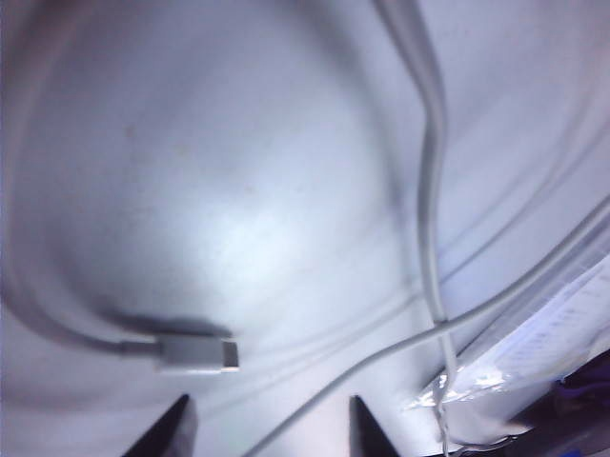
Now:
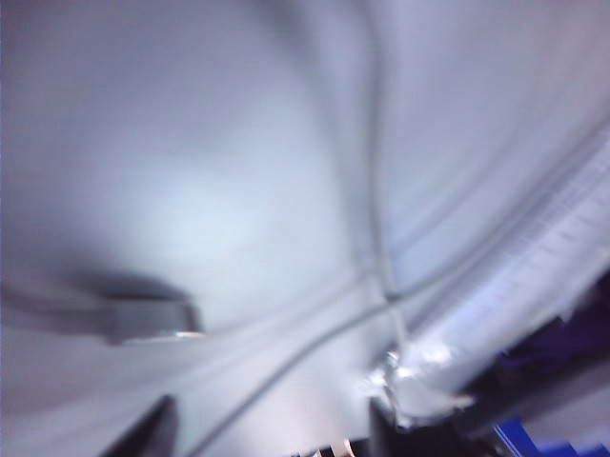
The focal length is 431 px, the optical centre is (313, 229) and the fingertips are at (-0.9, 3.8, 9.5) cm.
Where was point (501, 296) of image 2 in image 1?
[554, 321]
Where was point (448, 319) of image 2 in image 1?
[498, 342]
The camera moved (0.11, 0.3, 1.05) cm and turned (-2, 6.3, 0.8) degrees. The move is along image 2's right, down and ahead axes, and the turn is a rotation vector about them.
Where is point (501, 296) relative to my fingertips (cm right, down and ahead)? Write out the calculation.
In image 1: (554, 321)
Lens distortion: small
Corrected for the turn = (554, 321) rotated by (2, -6.3, -0.8) degrees = (495, 298)
Disparity in x = 495 − 501 = -6 px, too small to triangulate
Estimated depth ≈ 22.1 cm
Right of the camera = (x − centre x) × depth ÷ focal length = (501 − 313) × 22.1 ÷ 431 = 9.6 cm
Down from the camera = (y − centre y) × depth ÷ focal length = (296 − 229) × 22.1 ÷ 431 = 3.4 cm
From the fingertips = (right, down, depth) − fingertips = (9.6, 3.4, 22.1) − (-0.9, 3.8, 9.5) = (10.5, -0.4, 12.6) cm
Would closing now pinch that exact spot? no
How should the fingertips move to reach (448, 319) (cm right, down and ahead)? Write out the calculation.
In image 1: (498, 342)
Lens distortion: small
Corrected for the turn = (498, 342) rotated by (2, -6.3, -0.8) degrees = (444, 320)
Disparity in x = 444 − 448 = -4 px, too small to triangulate
Estimated depth ≈ 21.0 cm
Right of the camera = (x − centre x) × depth ÷ focal length = (448 − 313) × 21.0 ÷ 431 = 6.6 cm
Down from the camera = (y − centre y) × depth ÷ focal length = (319 − 229) × 21.0 ÷ 431 = 4.4 cm
From the fingertips = (right, down, depth) − fingertips = (6.6, 4.4, 21.0) − (-0.9, 3.8, 9.5) = (7.5, 0.6, 11.5) cm
Would closing now pinch that exact spot? no
